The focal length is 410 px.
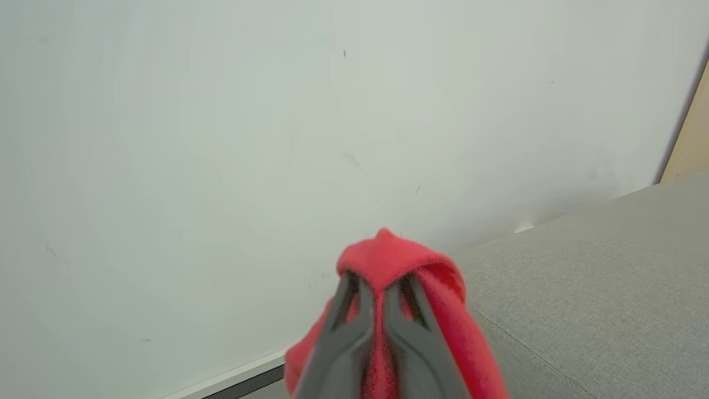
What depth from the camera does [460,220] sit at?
0.940 meters

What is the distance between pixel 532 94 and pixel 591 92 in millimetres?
255

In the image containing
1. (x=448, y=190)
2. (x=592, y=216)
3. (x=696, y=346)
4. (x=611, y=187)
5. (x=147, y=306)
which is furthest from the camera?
(x=611, y=187)

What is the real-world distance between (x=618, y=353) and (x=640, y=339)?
0.114 ft

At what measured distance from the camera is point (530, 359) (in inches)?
17.56

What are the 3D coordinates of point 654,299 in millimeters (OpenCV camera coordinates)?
(381, 126, 480)

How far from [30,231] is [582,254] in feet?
2.413

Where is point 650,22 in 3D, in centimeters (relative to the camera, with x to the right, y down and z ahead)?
(80.9, -48.5, 109.0)

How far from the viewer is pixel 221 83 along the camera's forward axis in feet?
1.806

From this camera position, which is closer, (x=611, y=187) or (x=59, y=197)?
(x=59, y=197)

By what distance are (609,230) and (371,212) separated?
41.1cm

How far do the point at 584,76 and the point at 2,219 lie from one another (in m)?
1.162

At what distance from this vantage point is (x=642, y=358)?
408 millimetres

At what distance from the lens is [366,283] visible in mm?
96

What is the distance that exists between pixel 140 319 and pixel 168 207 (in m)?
0.180

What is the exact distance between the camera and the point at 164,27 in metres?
0.494

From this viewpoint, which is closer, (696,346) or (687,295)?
(696,346)

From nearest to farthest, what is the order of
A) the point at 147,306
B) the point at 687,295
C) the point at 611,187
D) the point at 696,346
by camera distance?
the point at 696,346, the point at 687,295, the point at 147,306, the point at 611,187

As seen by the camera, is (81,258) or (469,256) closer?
(81,258)

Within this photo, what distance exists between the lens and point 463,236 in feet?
3.173

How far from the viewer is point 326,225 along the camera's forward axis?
726 millimetres

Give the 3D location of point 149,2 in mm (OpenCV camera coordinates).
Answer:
(-232, -223, 478)

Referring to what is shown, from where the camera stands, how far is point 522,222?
108.3 centimetres
